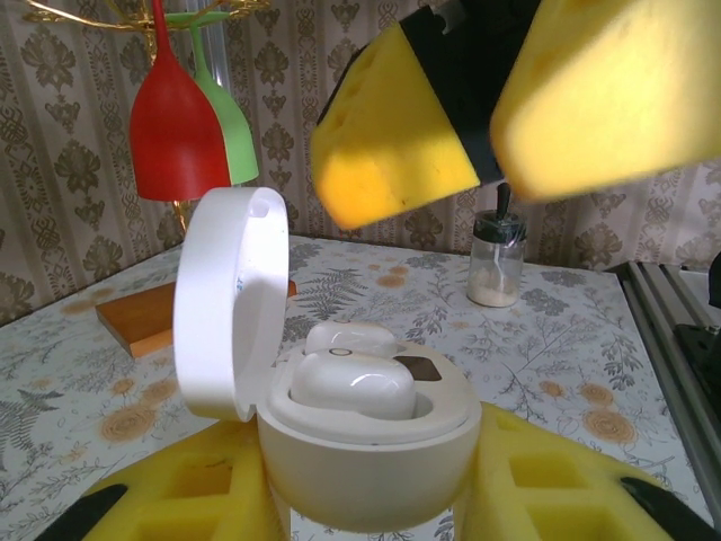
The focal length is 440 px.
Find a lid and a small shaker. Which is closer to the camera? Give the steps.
Lid: at (230, 304), depth ~ 5.7 cm
Small shaker: at (496, 253), depth ~ 52.2 cm
Comparison: 5.7 < 52.2
Closer: lid
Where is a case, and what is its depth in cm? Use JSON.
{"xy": [366, 457], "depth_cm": 5.9}
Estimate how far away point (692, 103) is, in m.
0.060
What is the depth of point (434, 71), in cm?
14.1
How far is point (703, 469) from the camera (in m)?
0.317
